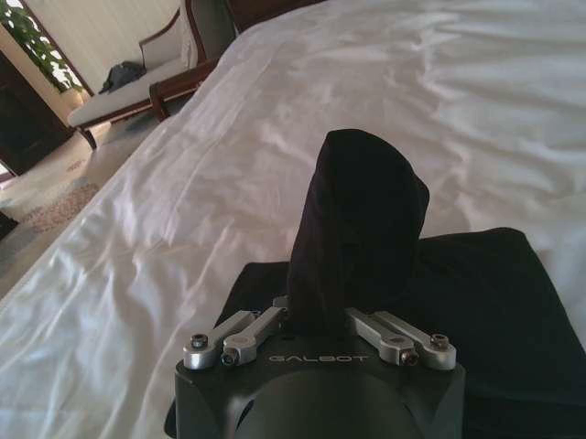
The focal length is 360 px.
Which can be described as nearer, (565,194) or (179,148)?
(565,194)

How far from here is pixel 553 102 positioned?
0.40 meters

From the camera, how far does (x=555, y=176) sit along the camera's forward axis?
335 mm

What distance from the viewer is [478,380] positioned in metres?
0.22

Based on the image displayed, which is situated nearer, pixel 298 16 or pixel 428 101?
pixel 428 101

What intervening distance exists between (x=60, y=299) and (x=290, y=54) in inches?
30.97

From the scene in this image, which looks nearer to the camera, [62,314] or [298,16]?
[62,314]

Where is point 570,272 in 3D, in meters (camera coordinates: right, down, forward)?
(0.205, 0.036, 0.259)

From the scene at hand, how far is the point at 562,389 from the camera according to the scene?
20.7 centimetres

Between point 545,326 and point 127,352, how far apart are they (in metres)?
0.37

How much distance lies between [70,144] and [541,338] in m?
5.07

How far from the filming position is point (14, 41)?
410.5 centimetres

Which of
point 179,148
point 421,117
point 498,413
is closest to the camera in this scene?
point 498,413

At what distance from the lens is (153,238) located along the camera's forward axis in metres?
0.53

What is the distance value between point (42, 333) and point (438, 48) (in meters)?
0.74

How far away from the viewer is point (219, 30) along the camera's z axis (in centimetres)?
295.8

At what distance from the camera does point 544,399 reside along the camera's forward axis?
0.679ft

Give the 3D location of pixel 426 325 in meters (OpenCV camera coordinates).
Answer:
(0.100, 0.075, 0.260)

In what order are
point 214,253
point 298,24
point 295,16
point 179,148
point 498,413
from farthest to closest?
point 295,16 > point 298,24 > point 179,148 > point 214,253 > point 498,413

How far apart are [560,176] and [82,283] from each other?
0.58 meters

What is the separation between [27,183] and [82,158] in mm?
700

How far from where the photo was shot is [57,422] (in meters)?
0.34

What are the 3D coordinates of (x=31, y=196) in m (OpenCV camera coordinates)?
(-2.414, -0.247, 3.325)
